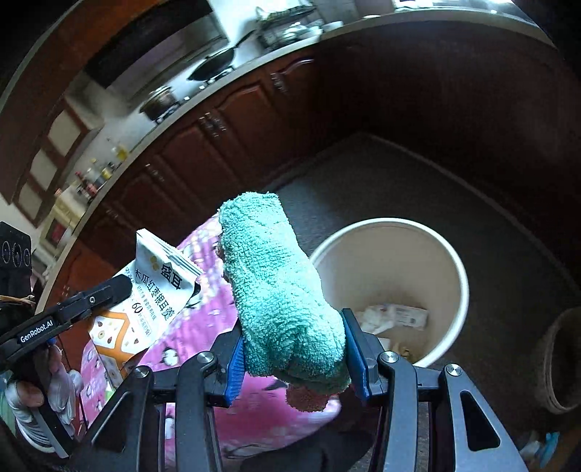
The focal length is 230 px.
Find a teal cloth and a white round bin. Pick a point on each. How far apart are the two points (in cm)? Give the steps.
Teal cloth: at (293, 332), depth ≈ 9.6 cm
White round bin: at (378, 261), depth ≈ 44.5 cm
Offset in the image plane ≈ 18.1 cm
Depth offset = 44.5 - 9.6 = 34.9 cm
Straight-line distance = sqrt(offset in the image plane^2 + depth offset^2) = sqrt(18.1^2 + 34.9^2) = 39.3 cm
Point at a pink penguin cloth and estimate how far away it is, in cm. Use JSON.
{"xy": [259, 423], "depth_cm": 15.2}
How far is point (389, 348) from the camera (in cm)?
47.1
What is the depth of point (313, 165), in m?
1.395
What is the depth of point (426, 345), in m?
0.431
